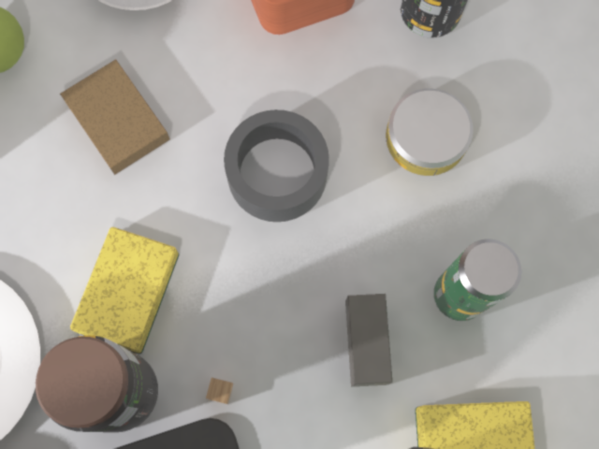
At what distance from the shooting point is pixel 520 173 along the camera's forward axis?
855 mm

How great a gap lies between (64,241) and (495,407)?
447 mm

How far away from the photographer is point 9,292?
31.51 inches

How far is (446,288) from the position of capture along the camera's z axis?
752 millimetres

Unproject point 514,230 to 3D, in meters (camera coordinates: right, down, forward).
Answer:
(0.217, 0.006, 0.840)

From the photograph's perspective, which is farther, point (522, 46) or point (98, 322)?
point (522, 46)

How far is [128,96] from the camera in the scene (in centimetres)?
84.6

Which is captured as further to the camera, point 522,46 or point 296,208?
point 522,46

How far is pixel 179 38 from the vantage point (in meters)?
0.888

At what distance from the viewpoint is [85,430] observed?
2.155ft

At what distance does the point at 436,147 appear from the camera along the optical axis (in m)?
0.824

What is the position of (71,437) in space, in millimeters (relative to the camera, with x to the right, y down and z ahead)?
(-215, 201, 785)

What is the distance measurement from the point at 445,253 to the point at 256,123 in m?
0.229

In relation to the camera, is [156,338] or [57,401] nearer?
[57,401]

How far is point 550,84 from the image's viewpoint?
0.880 meters

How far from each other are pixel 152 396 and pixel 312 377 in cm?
15.3

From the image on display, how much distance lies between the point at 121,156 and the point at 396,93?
29.3 cm
